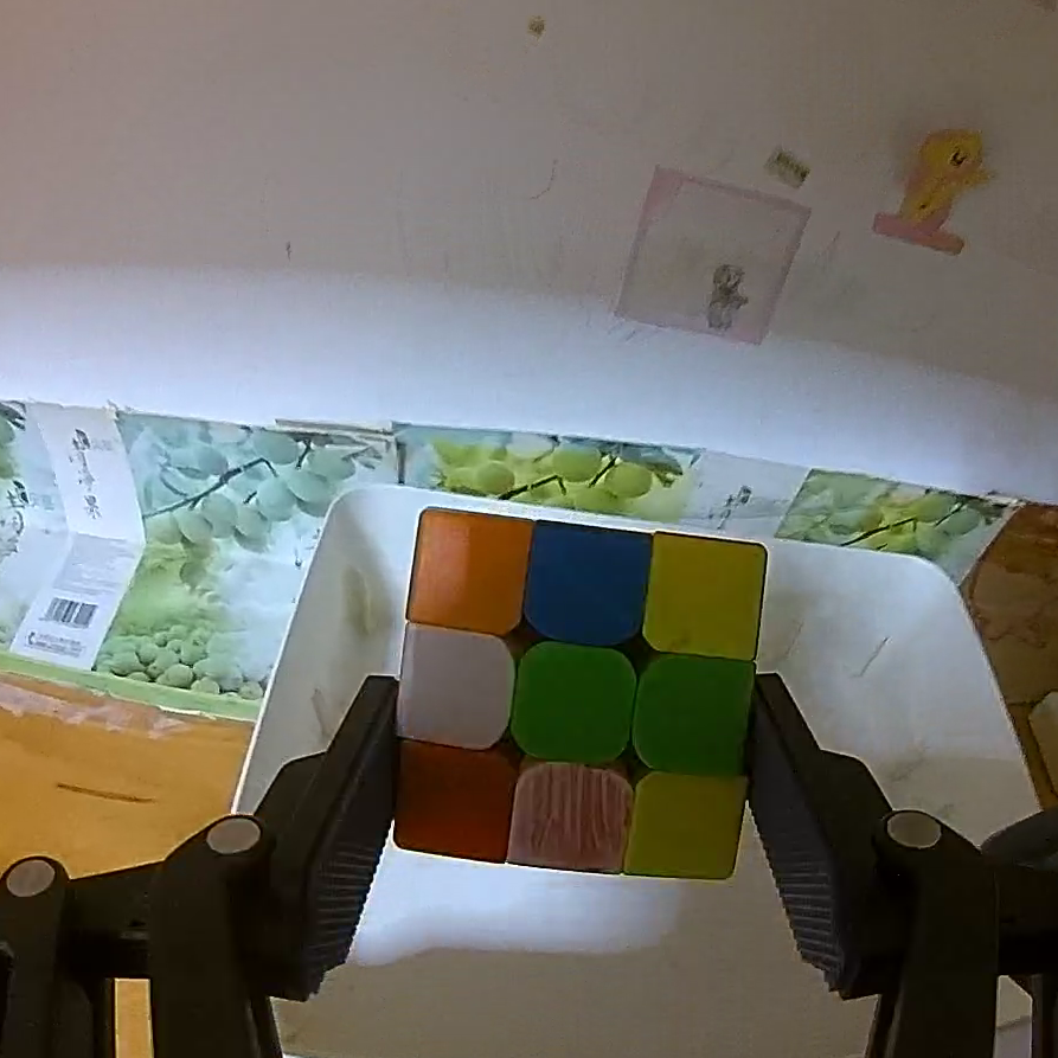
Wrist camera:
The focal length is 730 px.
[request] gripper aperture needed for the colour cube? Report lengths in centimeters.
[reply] That'd be about 5.3 centimeters.
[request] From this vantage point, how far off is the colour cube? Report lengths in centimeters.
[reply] That's 10.7 centimeters.
